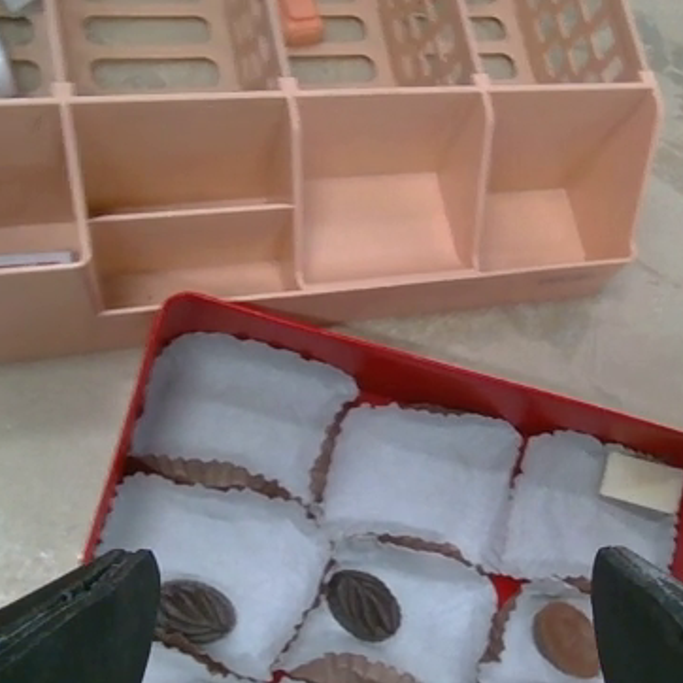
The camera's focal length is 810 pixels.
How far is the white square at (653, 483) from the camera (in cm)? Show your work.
True size ≈ 3.8 cm
Edge pixels: (604, 470), (682, 491)
Apparent size = √((682 − 604)² + (491 − 470)²) = 81 px
Distance from the camera = focal length × true size ÷ apparent size = 810 × 3.8 ÷ 81 = 38.0 cm
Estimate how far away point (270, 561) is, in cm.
33.4
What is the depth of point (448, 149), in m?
0.36
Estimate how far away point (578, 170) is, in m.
0.41
